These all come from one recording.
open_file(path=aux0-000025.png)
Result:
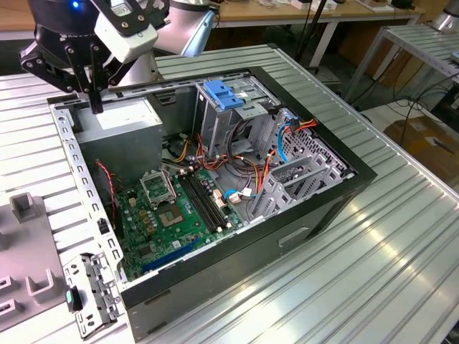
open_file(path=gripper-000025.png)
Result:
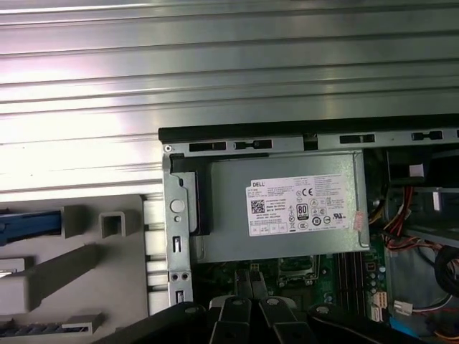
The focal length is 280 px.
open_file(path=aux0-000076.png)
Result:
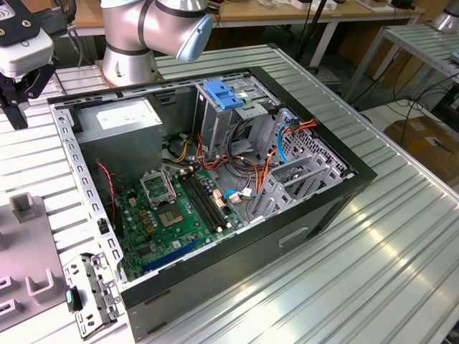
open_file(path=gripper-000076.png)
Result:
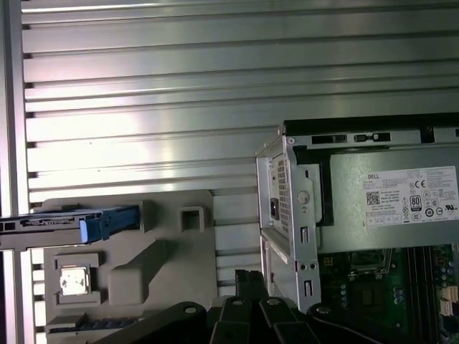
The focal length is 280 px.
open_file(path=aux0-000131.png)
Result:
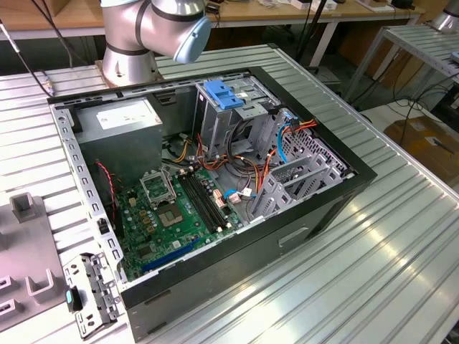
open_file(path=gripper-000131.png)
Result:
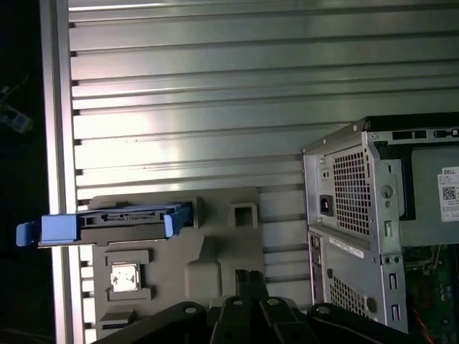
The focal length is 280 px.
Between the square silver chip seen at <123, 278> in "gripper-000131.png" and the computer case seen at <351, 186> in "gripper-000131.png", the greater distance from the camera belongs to the square silver chip.
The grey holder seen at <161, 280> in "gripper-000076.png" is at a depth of 36.1 centimeters.
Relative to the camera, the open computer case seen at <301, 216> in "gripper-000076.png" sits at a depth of 20.3 centimeters.
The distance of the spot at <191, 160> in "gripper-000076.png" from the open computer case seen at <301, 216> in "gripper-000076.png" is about 20.7 centimeters.
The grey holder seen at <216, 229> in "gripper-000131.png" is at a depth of 36.6 centimeters.
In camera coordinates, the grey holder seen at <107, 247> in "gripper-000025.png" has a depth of 36.1 centimeters.
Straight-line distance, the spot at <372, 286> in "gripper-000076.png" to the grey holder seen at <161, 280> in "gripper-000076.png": 26.9 centimeters.
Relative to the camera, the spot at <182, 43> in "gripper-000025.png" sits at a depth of 38.1 centimeters.
